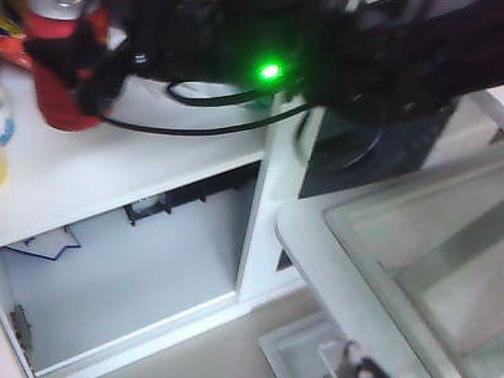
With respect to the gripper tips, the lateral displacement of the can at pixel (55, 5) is 0.083 metres left.
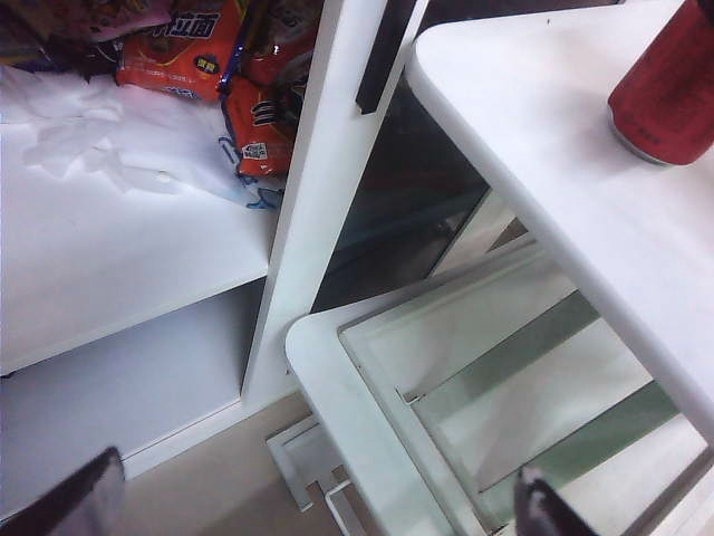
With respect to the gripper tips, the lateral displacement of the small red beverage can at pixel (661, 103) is 0.170 metres right.
